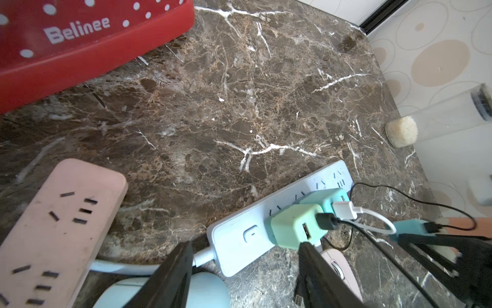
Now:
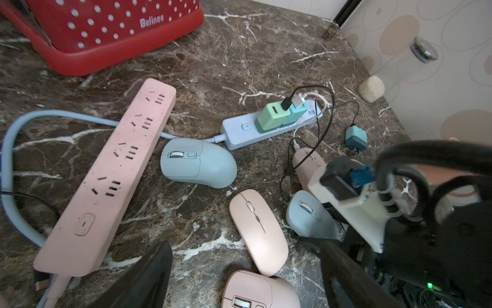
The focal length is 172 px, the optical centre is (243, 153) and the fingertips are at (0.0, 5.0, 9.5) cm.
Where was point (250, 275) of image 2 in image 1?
out of view
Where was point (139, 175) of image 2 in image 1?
out of view
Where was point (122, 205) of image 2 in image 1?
out of view
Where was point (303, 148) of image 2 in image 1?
[327, 251]
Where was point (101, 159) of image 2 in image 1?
out of view
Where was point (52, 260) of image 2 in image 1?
out of view
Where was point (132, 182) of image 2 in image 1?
out of view
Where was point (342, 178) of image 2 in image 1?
out of view
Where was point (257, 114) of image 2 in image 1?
[270, 203]
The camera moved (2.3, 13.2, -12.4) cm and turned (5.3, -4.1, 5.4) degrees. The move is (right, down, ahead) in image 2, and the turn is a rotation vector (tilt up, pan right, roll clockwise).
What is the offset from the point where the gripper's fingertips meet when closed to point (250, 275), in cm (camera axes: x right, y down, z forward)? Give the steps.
In image 1: out of view, so can't triangulate
Depth ≈ 21.1 cm
Right of the camera ≈ 0.9 cm
Down from the camera ≈ 13.9 cm
From the fingertips = (right, down, depth) − fingertips = (0.9, 13.9, 21.1) − (0.0, 5.0, 9.5) = (0.9, 8.9, 11.6) cm
Between the fingers? no
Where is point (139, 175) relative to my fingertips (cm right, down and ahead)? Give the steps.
In image 1: out of view, so can't triangulate
Depth ≈ 20.9 cm
Right of the camera ≈ -12.7 cm
Down from the camera ≈ 2.4 cm
From the fingertips = (right, down, depth) − fingertips = (-12.7, 2.4, 20.9) − (0.0, 5.0, 9.5) = (-12.7, -2.6, 11.4) cm
Between the fingers? no
